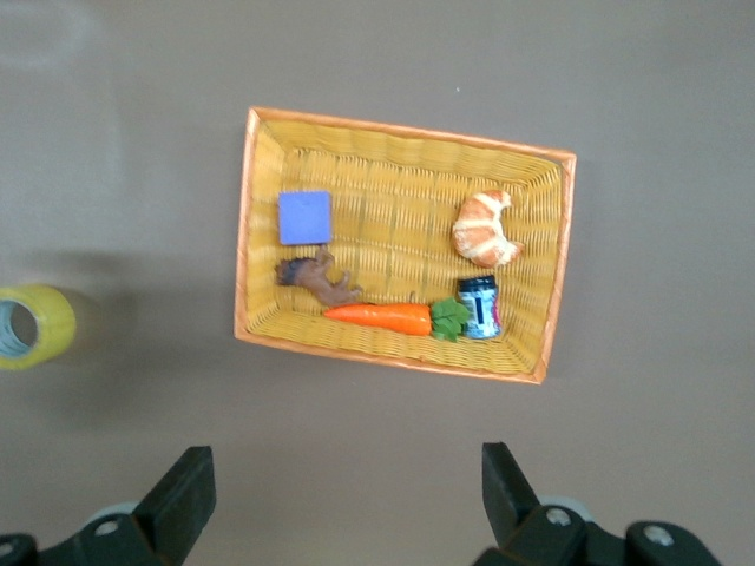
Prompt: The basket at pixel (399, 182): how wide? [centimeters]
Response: 38.8 centimeters or so.

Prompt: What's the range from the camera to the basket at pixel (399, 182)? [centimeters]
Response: It's 59.9 centimeters away.

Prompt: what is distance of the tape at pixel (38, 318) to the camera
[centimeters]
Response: The camera is 57.1 centimeters from the tape at pixel (38, 318).

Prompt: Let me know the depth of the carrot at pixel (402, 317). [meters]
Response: Estimated at 0.584 meters.

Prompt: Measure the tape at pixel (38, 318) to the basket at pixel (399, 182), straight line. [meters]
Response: Somewhere around 0.491 meters.

